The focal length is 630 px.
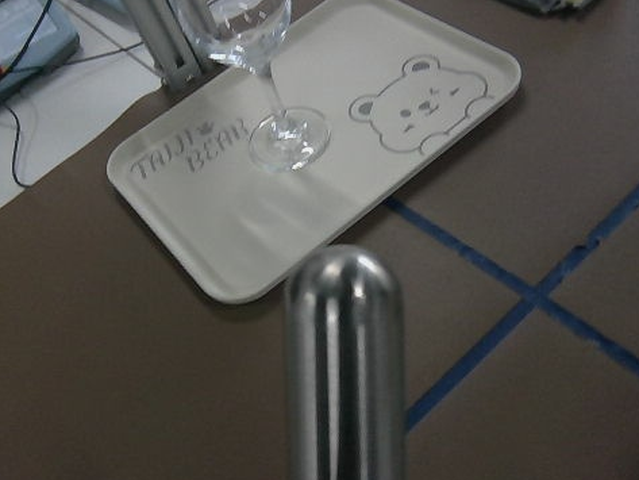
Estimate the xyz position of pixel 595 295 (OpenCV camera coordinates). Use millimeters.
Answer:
(170, 34, 393)

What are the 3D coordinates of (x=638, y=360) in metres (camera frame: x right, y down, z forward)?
(0.183, 0.069, 0.365)

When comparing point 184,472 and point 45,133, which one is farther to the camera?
point 45,133

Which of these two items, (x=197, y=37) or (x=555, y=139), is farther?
(x=555, y=139)

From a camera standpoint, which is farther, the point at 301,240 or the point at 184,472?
the point at 301,240

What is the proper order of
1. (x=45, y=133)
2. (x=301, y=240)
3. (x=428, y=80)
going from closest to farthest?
1. (x=301, y=240)
2. (x=428, y=80)
3. (x=45, y=133)

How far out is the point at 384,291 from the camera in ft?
0.343

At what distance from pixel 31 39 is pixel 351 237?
66.6cm

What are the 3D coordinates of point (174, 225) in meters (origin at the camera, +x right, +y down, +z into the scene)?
(-0.116, -0.012, 0.503)

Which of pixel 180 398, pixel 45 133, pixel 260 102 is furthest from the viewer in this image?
pixel 45 133

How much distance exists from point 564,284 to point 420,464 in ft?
0.477

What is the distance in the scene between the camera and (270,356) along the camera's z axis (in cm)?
41.9

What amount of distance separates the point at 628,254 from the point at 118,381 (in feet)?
1.146

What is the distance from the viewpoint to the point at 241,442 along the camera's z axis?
38.9cm

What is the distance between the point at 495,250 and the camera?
426 mm

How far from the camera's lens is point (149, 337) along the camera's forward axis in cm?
44.9

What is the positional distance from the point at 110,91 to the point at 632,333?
666mm

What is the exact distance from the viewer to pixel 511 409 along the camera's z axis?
1.198 ft

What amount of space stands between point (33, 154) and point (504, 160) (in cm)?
57.0

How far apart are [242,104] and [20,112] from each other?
0.411 metres

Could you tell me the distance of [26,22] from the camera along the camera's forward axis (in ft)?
2.992

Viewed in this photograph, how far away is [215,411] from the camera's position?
0.405m

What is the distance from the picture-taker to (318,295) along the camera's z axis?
0.340 ft
